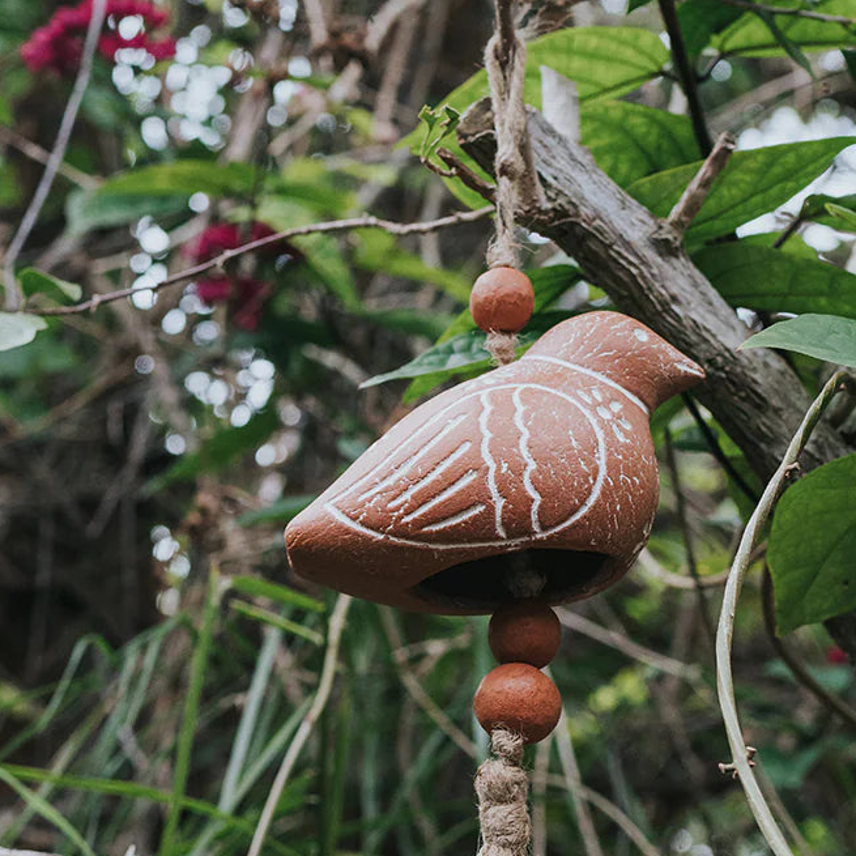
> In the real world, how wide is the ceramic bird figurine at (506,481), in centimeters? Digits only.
6.0
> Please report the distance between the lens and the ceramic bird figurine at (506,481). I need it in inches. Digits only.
20.0
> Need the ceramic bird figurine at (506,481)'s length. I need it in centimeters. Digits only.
11.0
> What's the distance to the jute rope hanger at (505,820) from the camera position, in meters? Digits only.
0.523
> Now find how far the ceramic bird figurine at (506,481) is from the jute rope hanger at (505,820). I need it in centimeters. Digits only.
8.5
